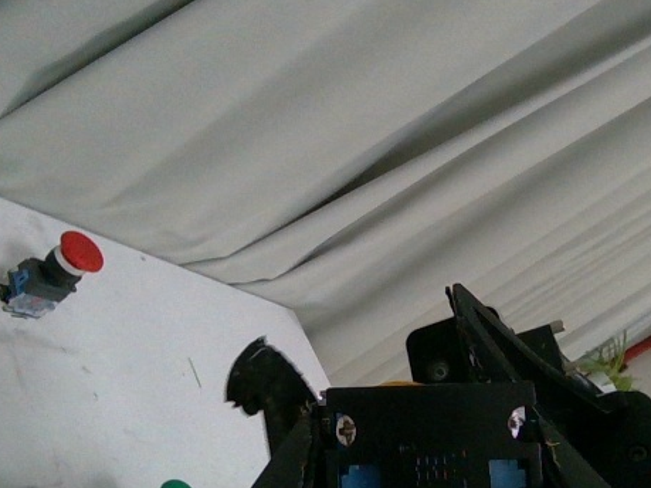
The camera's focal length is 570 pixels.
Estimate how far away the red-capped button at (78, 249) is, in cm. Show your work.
Actual span: about 3.8 cm
Edge pixels: (63, 234), (99, 270)
Span in the image = sqrt((99 - 63)^2 + (270 - 234)^2) = 51 px
Depth = focal length * actual span / span in the image = 570 * 3.8 / 51 = 42.5 cm
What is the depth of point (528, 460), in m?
0.084
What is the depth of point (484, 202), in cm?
92.6
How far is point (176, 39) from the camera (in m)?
0.418
